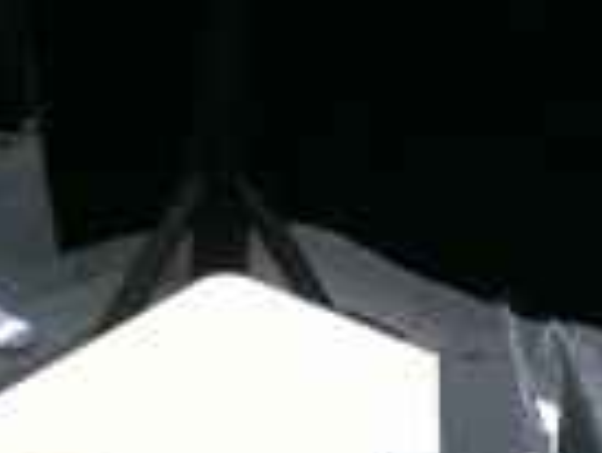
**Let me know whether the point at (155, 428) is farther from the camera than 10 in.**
Yes

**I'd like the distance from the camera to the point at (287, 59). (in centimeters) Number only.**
173.2

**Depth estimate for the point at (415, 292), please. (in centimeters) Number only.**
188.1

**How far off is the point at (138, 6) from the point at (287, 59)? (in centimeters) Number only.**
25.6

